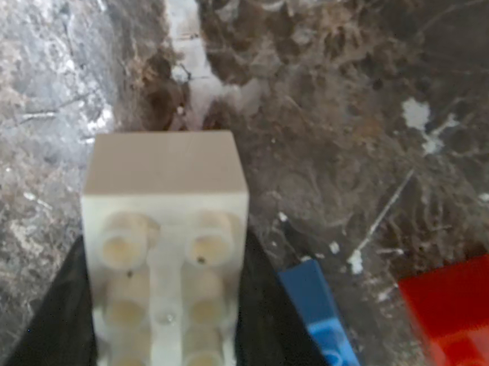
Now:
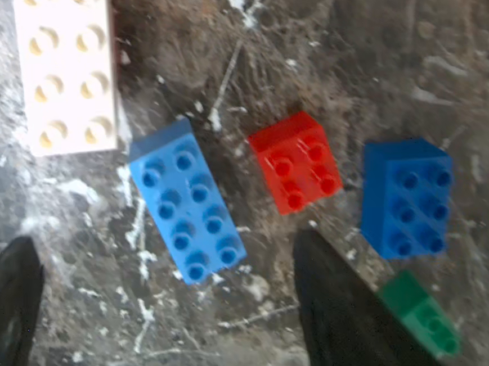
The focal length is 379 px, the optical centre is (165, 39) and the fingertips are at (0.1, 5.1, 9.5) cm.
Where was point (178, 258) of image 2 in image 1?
out of view
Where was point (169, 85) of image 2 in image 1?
[294, 224]
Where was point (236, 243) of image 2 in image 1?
out of view
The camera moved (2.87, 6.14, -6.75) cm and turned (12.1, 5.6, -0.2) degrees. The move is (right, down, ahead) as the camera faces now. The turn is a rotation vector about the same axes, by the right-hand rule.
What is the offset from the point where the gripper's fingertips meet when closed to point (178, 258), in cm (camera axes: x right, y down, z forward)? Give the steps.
Same point in image 1: out of view, so can't triangulate
Estimated depth ≈ 17.5 cm
Right of the camera ≈ 0.6 cm
Down from the camera ≈ 9.5 cm
From the fingertips = (right, down, depth) − fingertips = (0.6, 9.5, 17.5) − (0.1, 5.1, 9.5) = (0.5, 4.4, 8.0) cm
Between the fingers? no
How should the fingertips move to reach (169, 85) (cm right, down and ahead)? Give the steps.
Same point in image 1: (294, 224)
Lens distortion: small
Corrected for the turn = (294, 224) rotated by (-12.1, -5.6, 0.2) degrees = (268, 329)
Parallax in y = 329 − 85 = 244 px
Pixels from centre = 329 − 39 = 290 px
Depth = (focal length × move down − pixels from centre × move ahead) / parallax = (379 × 6.14 − 290 × (-6.75)) / 244 = (2327.06 − (-1957.5)) / 244 = 4284.56 / 244 = 17.6 cm
Right of the camera = (x − centre x) × depth / focal length = (169 − 165) × 17.6 / 379 = 0.2 cm
Down from the camera = (y − centre y) × depth / focal length = (85 − 39) × 17.6 / 379 = 2.1 cm
From the fingertips = (right, down, depth) − fingertips = (0.2, 2.1, 17.6) − (0.1, 5.1, 9.5) = (0.1, -3.0, 8.1) cm
Between the fingers? no
